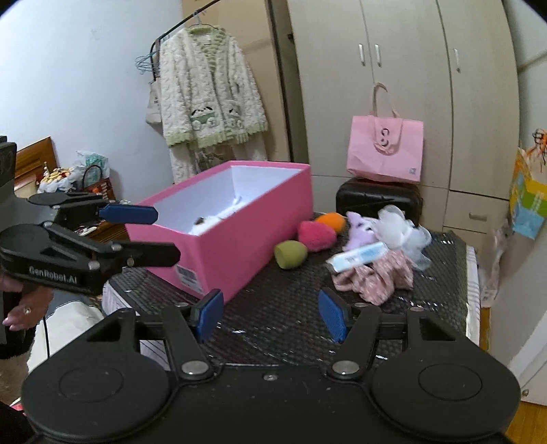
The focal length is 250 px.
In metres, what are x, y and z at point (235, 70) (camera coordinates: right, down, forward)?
(-0.177, -0.853, 1.091)

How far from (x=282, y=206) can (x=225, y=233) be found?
132mm

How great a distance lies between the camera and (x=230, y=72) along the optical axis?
108.9 cm

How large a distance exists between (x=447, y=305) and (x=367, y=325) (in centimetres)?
26.5

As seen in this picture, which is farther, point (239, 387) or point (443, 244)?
point (443, 244)

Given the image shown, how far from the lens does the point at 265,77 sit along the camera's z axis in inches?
47.14

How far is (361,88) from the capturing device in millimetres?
916

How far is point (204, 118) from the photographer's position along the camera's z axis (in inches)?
41.51

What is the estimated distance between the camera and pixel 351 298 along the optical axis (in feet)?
0.993

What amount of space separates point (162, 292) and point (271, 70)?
1284 mm

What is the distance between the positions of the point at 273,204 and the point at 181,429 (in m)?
0.354

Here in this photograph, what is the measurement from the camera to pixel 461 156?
0.824m

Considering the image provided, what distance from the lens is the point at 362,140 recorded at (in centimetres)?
94.8

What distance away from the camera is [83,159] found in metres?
1.097

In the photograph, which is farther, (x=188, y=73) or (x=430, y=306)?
(x=188, y=73)

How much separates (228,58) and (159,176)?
0.929 meters

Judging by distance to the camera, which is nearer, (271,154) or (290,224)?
(290,224)

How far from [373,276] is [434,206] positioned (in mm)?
968

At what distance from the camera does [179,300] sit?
1.109 feet

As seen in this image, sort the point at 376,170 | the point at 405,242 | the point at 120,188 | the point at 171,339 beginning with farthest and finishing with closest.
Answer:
1. the point at 120,188
2. the point at 376,170
3. the point at 405,242
4. the point at 171,339

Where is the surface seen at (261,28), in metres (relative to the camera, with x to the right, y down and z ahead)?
(-0.046, -1.144, 1.045)

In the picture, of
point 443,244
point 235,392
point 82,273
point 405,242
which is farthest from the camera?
point 443,244

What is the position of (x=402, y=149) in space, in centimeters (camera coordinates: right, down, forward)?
(52.0, -34.9, 86.1)
